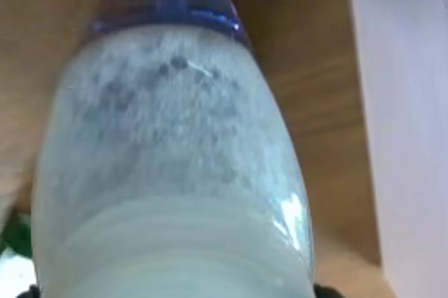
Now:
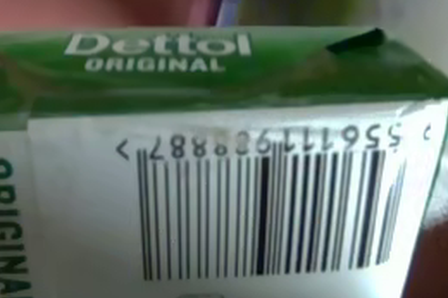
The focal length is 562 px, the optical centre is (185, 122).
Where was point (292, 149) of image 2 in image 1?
out of view
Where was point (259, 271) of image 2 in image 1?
out of view
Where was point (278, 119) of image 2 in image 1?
out of view
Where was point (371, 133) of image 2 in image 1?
out of view
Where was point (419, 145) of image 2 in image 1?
moved
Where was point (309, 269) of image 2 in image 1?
out of view
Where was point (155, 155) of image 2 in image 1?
out of view
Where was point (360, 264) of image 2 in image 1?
out of view
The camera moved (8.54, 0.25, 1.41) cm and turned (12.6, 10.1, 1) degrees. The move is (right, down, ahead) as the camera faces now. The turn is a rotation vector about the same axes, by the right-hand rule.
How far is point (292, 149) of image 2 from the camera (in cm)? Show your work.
Match in image 1: out of view, so can't triangulate
Depth by eye: about 5.2 cm
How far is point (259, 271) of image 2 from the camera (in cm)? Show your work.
Match in image 1: out of view, so can't triangulate
Depth by eye: about 5.9 cm
